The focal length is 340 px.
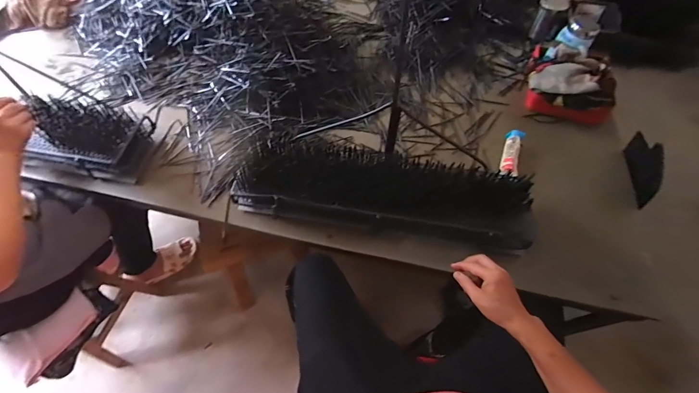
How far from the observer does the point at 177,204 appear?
2.533ft

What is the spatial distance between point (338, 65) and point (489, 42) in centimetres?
51.3

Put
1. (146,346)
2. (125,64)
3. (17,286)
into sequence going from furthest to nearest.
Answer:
1. (146,346)
2. (125,64)
3. (17,286)

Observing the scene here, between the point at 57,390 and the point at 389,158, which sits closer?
the point at 389,158

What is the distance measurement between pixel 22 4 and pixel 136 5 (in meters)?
0.48

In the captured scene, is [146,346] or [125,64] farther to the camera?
[146,346]

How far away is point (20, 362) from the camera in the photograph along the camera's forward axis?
77.5cm

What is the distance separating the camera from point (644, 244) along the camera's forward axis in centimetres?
104.8

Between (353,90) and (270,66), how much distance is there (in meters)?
0.23

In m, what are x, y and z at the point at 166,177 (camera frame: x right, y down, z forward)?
(-0.440, -0.047, 0.814)

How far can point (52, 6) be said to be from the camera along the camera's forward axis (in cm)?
111.0

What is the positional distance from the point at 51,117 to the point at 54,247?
28.1cm

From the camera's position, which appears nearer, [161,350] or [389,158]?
[389,158]

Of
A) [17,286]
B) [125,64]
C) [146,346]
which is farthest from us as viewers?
[146,346]

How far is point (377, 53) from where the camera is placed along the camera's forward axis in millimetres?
1047

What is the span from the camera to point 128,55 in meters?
1.02

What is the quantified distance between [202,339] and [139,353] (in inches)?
7.72

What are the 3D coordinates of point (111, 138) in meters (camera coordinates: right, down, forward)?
(-0.523, -0.127, 0.744)

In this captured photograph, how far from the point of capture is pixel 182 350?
3.712ft

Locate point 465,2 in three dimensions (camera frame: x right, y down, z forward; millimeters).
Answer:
(375, -630, 1097)

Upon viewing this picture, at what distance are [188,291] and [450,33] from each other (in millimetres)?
1274

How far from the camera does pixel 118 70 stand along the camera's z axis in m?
0.99

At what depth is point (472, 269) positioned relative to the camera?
57.1 centimetres
